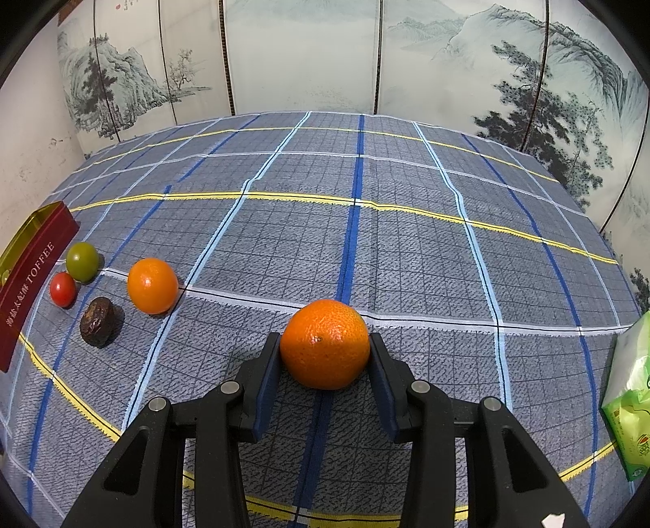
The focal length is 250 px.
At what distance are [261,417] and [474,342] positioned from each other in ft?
0.400

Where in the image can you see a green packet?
[630, 398]

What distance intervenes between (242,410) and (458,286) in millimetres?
146

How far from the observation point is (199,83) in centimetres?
67.2

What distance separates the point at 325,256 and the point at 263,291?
4.8cm

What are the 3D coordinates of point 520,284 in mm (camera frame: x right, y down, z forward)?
(153, 7, 149)

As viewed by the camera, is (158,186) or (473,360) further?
(158,186)

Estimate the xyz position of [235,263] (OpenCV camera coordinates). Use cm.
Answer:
(-6.1, -0.9, 16.5)

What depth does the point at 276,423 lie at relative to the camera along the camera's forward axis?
0.101m

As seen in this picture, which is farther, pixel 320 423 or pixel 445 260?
pixel 445 260

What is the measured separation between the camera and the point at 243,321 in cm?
13.6

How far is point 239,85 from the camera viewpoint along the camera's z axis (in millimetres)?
631

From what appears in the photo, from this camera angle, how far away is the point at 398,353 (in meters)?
0.123

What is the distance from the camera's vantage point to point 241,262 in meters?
0.165

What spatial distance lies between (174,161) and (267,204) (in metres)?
0.227

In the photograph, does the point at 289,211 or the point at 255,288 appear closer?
the point at 255,288

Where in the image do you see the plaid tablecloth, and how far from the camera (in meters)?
(406,252), 0.170 meters

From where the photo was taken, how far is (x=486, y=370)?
112 mm

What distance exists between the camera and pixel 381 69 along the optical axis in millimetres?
544
